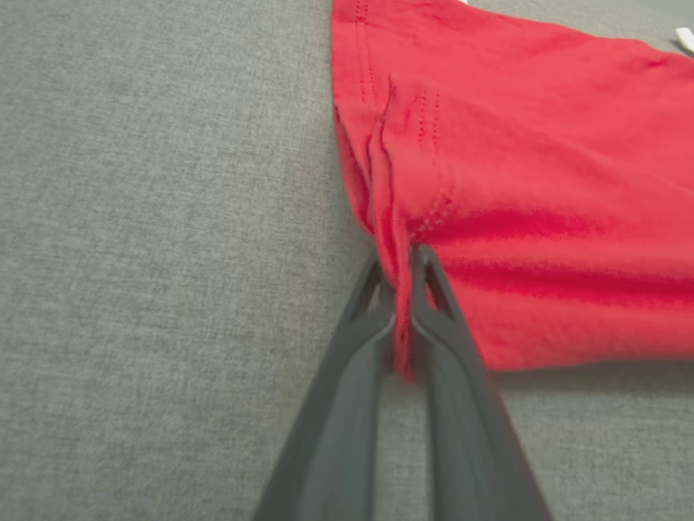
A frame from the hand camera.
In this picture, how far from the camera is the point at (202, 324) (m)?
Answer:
Seen from the camera, the point at (202, 324) lies at a depth of 0.124 m.
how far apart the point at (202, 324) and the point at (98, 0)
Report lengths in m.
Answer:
distance from the point at (202, 324) to the point at (98, 0) is roughly 0.163 m
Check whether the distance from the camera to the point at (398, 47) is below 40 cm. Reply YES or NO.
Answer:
YES.
